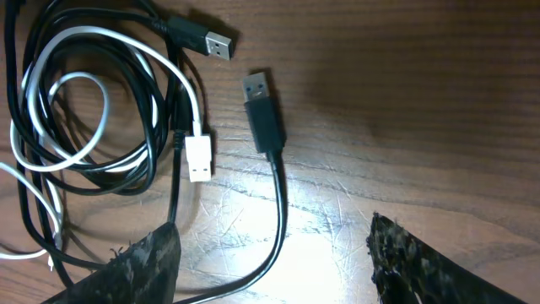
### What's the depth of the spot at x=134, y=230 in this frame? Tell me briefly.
0.180 m.

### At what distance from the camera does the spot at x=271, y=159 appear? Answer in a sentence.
It's 0.144 m away.

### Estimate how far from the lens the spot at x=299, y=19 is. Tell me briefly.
Looks like 0.132 m.

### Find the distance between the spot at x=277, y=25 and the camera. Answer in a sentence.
It's 0.135 m away.

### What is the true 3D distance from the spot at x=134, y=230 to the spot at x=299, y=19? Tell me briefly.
About 0.163 m apart.

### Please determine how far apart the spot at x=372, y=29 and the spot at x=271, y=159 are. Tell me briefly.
Best guess: 0.078 m.

